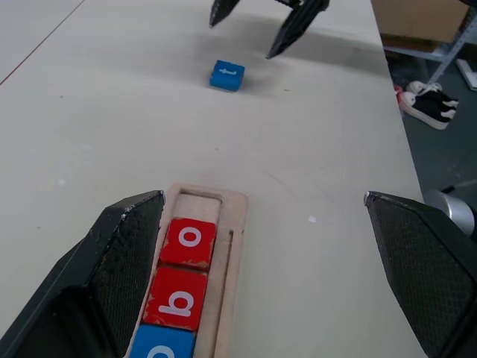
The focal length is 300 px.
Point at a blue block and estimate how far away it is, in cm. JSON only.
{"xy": [227, 74], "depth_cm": 29.5}
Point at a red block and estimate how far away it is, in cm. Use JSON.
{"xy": [174, 303], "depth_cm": 16.8}
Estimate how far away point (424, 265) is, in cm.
7.0
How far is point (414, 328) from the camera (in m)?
0.075
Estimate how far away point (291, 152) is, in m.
0.259
